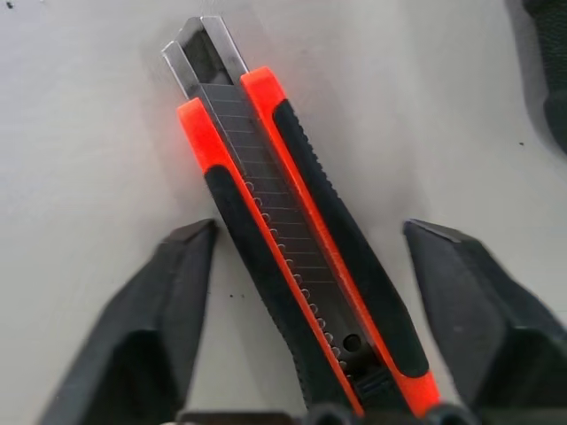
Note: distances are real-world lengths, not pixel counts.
The spot at [81, 77] is how far from the spot at [204, 235]?
2.1 inches
Distance of the spot at [298, 150] from the lens?
3.6 inches
Give the depth of the spot at [81, 77] relative to the camera.
3.7 inches
is the camera less than 2 inches away from the spot at [204, 235]
Answer yes or no.
no
please estimate depth for the spot at [241, 85]
3.7 inches
What's the camera's distance to the spot at [128, 125]?
3.7 inches
